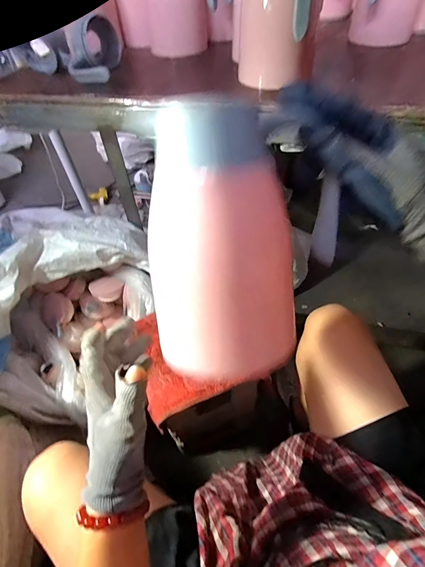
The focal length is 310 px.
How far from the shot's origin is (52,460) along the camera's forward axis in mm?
422

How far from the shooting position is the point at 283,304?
302 mm

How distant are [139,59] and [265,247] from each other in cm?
76.8

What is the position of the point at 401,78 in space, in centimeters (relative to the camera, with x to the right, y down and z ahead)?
(40.2, -43.5, 65.9)

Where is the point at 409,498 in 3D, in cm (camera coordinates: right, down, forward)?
(22.4, 24.5, 35.3)

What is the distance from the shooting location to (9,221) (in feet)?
2.62

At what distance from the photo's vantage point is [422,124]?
470 mm

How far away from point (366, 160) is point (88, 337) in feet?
0.98

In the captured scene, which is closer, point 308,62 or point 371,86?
point 308,62

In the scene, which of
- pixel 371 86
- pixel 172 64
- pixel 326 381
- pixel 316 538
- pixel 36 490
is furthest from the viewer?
pixel 172 64

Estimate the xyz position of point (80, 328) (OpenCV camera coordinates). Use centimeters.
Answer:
(-32.9, 11.3, 77.2)

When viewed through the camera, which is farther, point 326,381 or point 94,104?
point 94,104

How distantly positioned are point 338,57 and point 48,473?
0.93 m

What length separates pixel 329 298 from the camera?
3.927ft

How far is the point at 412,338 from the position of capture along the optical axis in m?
0.92

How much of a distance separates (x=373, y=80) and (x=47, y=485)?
36.47 inches

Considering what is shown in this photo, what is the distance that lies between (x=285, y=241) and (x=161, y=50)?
74.6 centimetres

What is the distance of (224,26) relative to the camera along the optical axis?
77.7 cm

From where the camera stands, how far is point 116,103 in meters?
0.59

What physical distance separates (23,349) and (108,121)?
533mm

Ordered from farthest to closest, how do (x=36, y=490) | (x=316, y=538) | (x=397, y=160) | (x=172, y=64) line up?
(x=172, y=64)
(x=36, y=490)
(x=316, y=538)
(x=397, y=160)

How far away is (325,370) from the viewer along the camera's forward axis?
1.580ft

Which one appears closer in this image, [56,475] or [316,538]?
[316,538]
